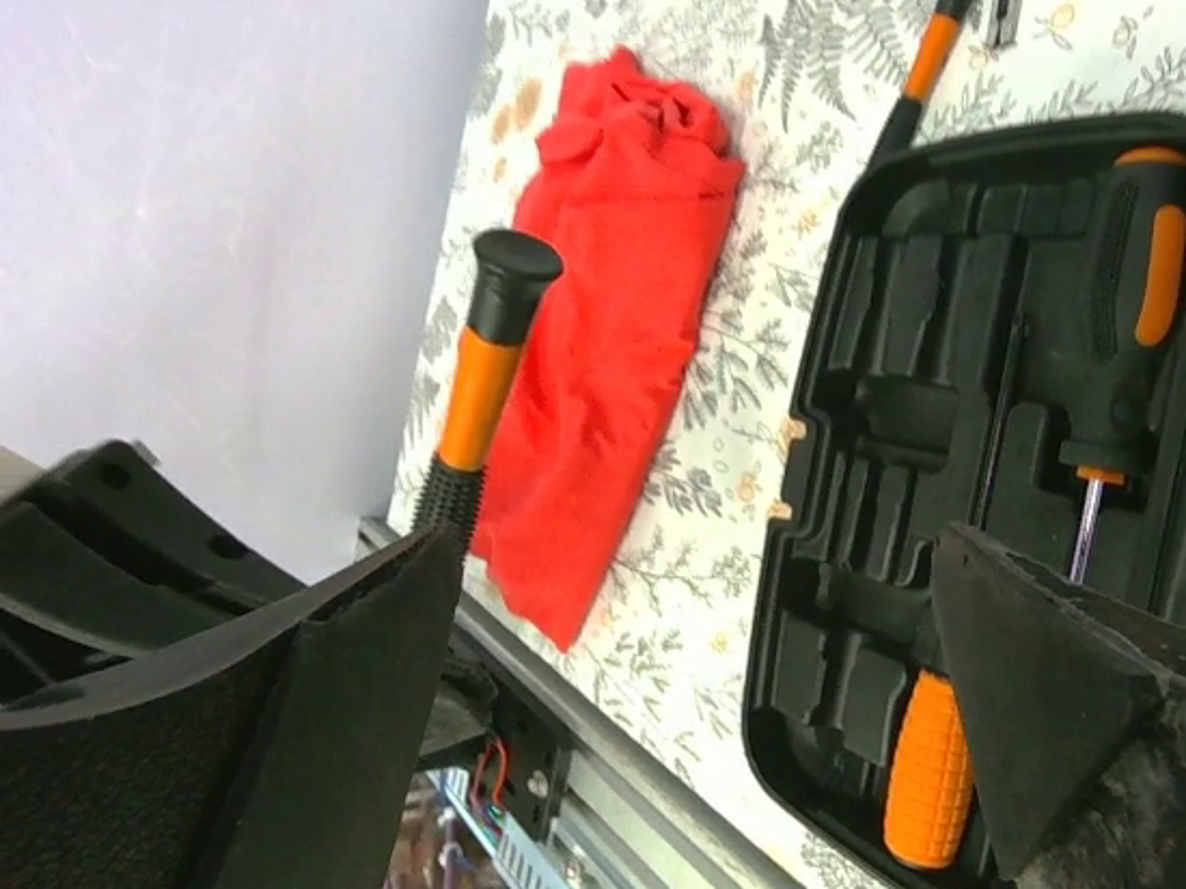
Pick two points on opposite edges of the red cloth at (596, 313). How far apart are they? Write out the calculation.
True span ≈ 31.3 cm
Edge pixels: (514, 610), (661, 80)
Span in the image = √((661 - 514)² + (610 - 80)²) = 550 px
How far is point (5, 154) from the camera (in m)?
0.578
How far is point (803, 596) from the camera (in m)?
0.342
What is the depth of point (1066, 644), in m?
0.092
